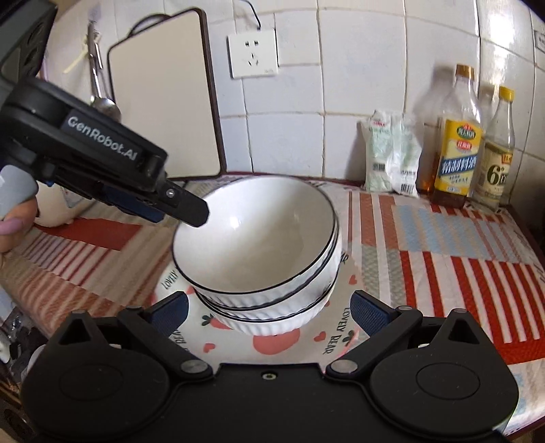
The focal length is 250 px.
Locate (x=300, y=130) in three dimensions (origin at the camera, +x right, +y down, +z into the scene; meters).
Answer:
(0.063, -0.203, 0.455)

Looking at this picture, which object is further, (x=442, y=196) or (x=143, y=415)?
(x=442, y=196)

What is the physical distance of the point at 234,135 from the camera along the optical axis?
1.624 feet

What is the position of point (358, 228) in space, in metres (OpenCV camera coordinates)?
(0.132, -0.011, 0.356)

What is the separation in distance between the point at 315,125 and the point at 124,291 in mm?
427

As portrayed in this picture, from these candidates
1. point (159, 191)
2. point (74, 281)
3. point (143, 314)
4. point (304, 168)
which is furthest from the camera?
point (304, 168)

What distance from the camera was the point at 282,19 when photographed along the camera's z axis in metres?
0.321

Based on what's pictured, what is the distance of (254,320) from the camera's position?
0.158 metres

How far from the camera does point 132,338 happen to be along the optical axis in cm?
6.9

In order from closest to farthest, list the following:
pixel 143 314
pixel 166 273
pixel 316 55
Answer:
pixel 143 314, pixel 166 273, pixel 316 55

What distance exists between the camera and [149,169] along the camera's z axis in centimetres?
10.2

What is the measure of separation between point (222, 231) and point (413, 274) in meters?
0.234

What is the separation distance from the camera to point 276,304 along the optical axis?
14.7 cm

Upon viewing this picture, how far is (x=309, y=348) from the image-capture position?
19.4cm

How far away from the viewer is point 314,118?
0.432 meters

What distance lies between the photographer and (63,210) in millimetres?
425

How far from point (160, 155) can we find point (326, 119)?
0.402 meters

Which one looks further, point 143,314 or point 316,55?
point 316,55

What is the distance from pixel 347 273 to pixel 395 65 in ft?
1.213

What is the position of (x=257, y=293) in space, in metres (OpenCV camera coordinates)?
(-0.006, 0.031, 0.137)

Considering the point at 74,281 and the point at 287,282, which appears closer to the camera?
the point at 287,282

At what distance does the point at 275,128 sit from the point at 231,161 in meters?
0.126

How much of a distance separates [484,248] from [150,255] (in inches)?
20.63
